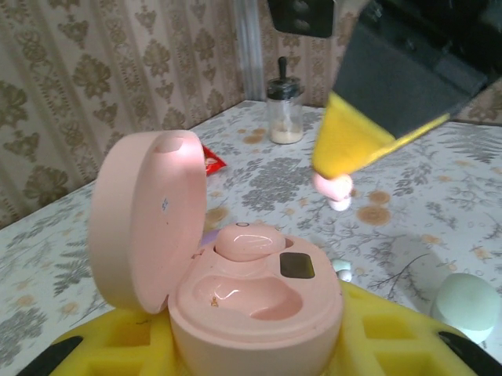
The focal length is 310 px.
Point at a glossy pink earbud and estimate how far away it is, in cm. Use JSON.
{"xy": [241, 242], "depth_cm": 8.4}
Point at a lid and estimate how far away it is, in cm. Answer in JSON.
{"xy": [149, 197], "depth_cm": 6.9}
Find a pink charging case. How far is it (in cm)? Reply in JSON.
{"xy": [278, 291], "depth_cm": 6.8}
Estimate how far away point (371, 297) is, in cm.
7.5
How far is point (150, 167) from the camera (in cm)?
7.0
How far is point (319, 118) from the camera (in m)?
0.667
